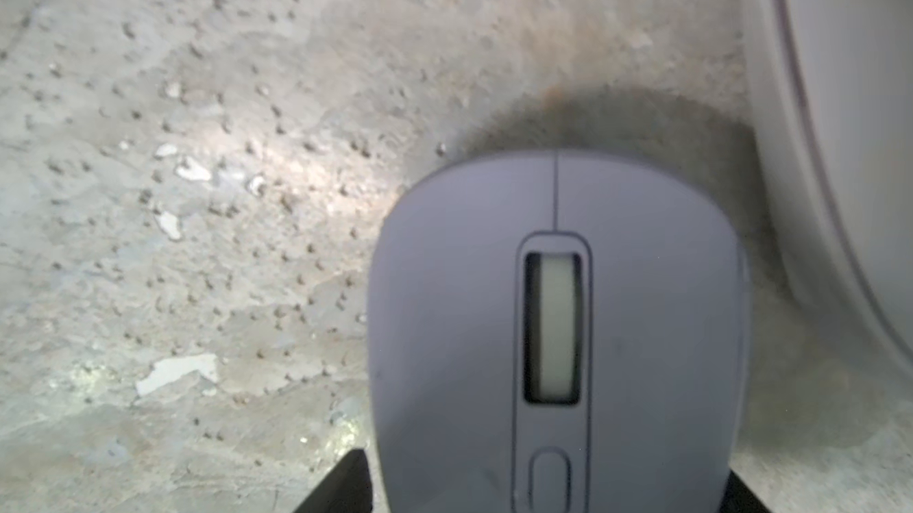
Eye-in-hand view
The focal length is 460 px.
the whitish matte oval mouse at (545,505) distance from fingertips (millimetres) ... 28
